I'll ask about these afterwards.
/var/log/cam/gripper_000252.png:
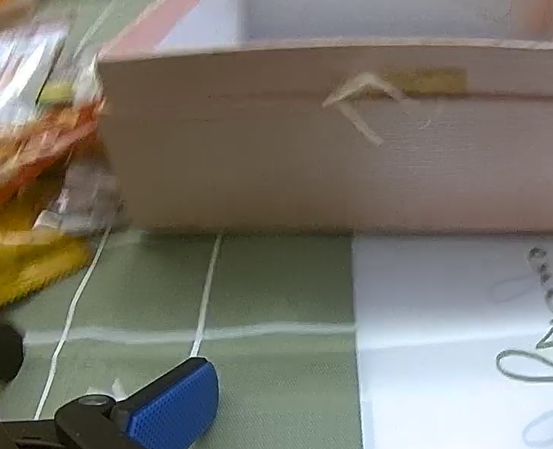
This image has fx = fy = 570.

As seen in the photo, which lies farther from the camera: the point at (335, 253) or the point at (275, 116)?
The point at (335, 253), I'd say.
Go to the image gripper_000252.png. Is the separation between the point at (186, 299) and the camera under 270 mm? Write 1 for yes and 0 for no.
1
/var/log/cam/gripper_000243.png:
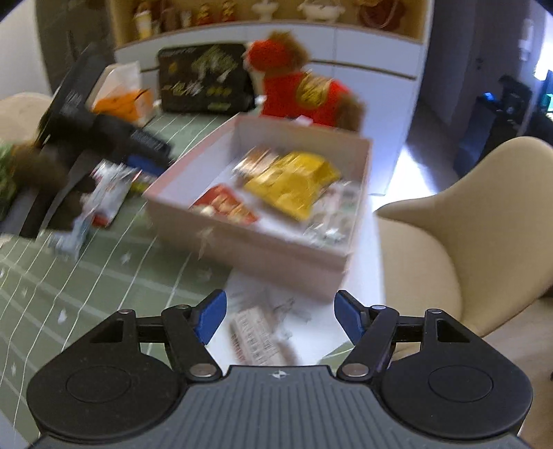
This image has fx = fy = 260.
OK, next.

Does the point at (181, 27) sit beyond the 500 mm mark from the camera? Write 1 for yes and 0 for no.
1
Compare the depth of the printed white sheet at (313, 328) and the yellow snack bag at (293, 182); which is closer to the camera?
The closer one is the printed white sheet.
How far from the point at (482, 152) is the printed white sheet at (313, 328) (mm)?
~2032 mm
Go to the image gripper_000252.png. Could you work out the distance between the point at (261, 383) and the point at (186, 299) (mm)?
Roughly 42 mm.
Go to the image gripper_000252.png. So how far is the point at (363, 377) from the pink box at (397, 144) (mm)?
Somewhere around 65 mm.
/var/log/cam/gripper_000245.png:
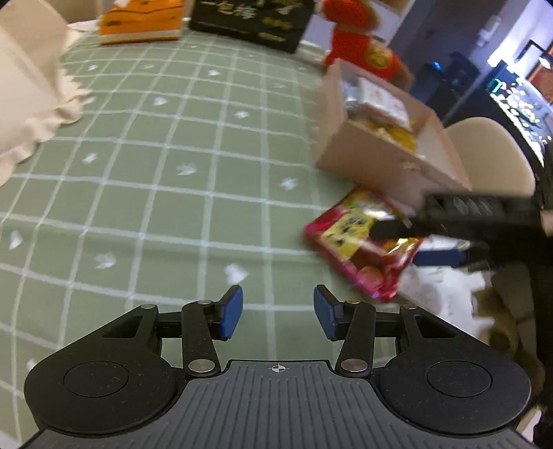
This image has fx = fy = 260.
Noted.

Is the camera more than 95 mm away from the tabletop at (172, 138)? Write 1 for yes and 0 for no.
1
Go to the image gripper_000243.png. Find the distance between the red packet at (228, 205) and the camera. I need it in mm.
Depth: 281 mm.
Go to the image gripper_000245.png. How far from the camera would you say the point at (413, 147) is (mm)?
332 mm or so.
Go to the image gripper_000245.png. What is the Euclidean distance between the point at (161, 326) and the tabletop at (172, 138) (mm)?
They're about 211 mm apart.
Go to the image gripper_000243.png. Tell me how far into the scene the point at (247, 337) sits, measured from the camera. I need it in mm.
The point at (247, 337) sits about 202 mm away.
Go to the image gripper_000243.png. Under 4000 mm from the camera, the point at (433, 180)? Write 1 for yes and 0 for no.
1
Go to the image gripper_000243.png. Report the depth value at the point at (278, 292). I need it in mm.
The point at (278, 292) sits about 231 mm away.
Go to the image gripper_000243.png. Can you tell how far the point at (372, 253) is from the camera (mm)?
Estimated at 257 mm.
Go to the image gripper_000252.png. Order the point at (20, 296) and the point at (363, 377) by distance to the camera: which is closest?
The point at (363, 377) is closer.
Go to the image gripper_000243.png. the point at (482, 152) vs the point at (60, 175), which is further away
The point at (482, 152) lies farther out.
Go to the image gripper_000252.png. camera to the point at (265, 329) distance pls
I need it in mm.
165 mm from the camera.
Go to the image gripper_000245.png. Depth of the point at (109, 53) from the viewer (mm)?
It's about 285 mm away.
